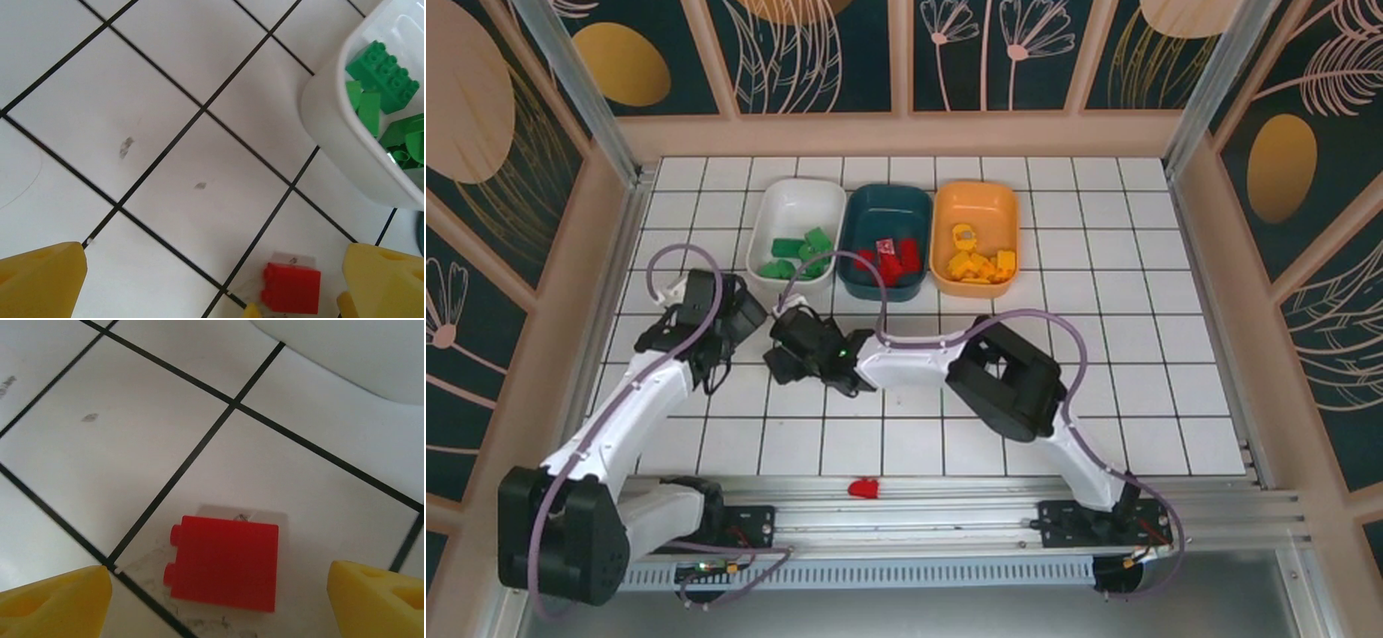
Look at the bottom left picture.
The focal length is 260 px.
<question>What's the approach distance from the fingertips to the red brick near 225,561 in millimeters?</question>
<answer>approx. 7 mm</answer>
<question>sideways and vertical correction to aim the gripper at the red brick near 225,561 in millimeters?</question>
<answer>3 mm to the right, 1 mm up</answer>
